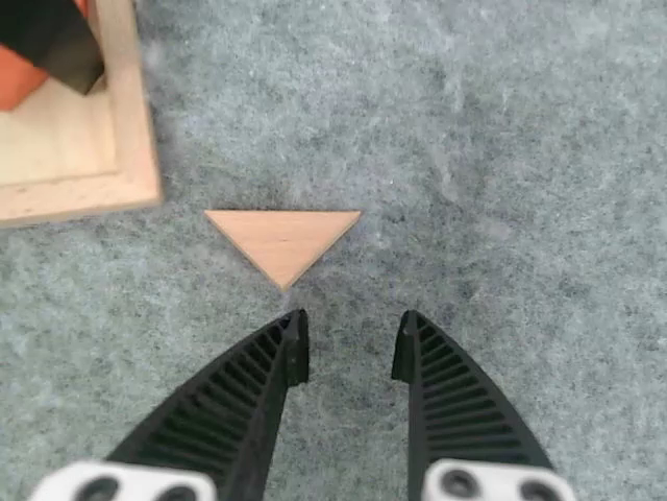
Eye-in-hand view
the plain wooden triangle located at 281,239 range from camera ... 15 centimetres
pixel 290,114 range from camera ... 16 centimetres
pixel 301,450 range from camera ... 14 centimetres
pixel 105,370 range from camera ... 14 centimetres
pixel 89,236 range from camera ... 15 centimetres
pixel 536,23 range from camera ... 18 centimetres
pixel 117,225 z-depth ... 15 centimetres
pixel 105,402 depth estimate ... 14 centimetres
